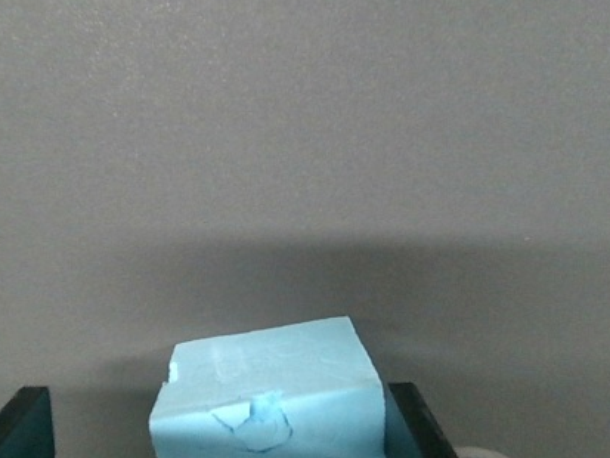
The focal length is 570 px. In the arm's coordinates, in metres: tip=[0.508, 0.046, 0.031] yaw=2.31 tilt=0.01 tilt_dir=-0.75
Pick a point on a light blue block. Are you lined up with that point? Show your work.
Light blue block: at (268, 417)
Spot straight below the gripper: (221, 422)
Error right in the picture ~ 0.014 m
Error up in the picture ~ 0.011 m
Picture right, in the arm's axes = (cos(yaw), sin(yaw)) = (cos(2.31), sin(2.31)) = (-0.674, 0.739)
Picture up, in the arm's axes = (-sin(yaw), cos(yaw)) = (-0.739, -0.674)
Move = error right * picture right + error up * picture up = 0.014 * (-0.674, 0.739) + 0.011 * (-0.739, -0.674) = (-0.018, 0.003) m
Target = tip + move = (0.508, 0.046) + (-0.018, 0.003) = (0.490, 0.049) m
Distance to move = sqrt((-0.018)**2 + 0.003**2) = 0.018 m
Lined up (within 0.02 m)? 0.018 < 0.02, so yes
